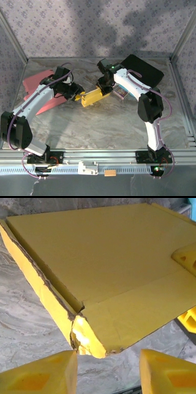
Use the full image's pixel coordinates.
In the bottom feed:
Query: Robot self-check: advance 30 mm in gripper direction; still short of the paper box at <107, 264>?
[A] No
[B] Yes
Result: B
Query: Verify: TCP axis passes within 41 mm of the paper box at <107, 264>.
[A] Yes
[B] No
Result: A
